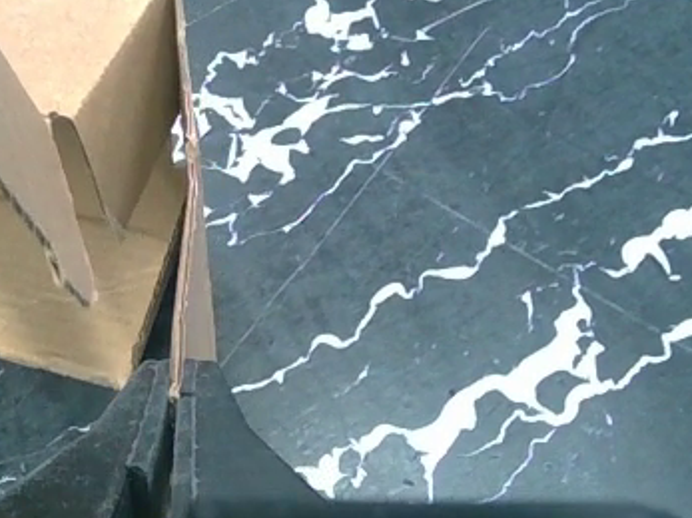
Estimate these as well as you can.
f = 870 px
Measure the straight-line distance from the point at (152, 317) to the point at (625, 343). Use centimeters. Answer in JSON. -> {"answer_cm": 12.8}
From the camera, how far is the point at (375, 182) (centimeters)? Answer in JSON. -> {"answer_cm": 26.2}
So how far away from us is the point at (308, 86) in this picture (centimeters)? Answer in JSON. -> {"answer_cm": 27.4}
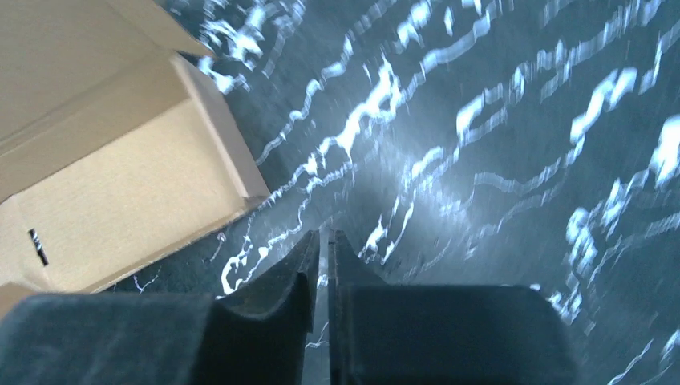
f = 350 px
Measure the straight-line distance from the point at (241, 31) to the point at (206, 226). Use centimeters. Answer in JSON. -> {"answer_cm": 13.9}
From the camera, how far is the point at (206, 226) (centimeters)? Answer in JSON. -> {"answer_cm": 24.7}
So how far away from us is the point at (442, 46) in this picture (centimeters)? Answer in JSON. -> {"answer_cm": 22.9}
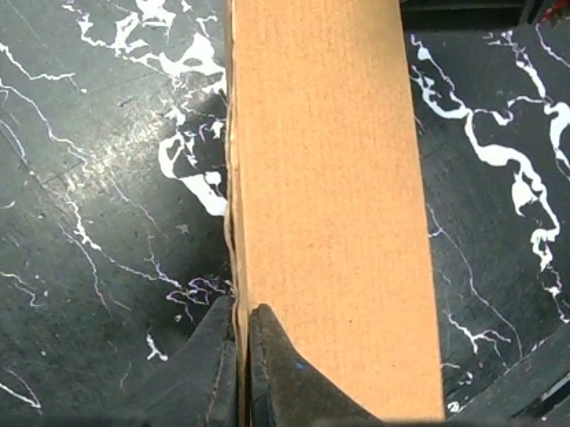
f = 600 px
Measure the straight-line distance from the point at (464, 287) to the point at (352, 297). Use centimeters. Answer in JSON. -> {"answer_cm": 17.8}
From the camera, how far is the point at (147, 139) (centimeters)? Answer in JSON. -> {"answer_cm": 29.9}
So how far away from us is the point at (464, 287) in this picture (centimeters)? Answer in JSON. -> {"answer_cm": 33.8}
